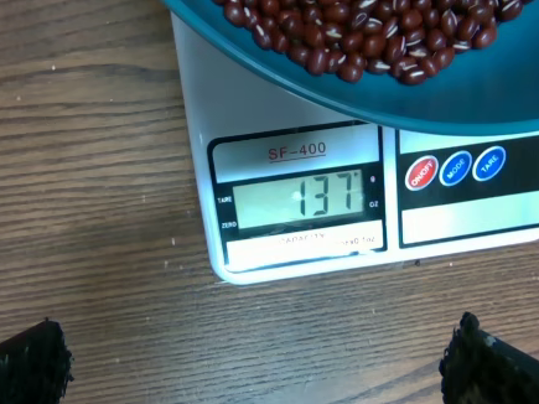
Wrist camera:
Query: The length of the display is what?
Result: 5.2cm
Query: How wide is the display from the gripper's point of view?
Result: 1.8cm
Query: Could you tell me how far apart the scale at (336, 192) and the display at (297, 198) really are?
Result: 1.6cm
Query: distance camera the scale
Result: 16.3cm
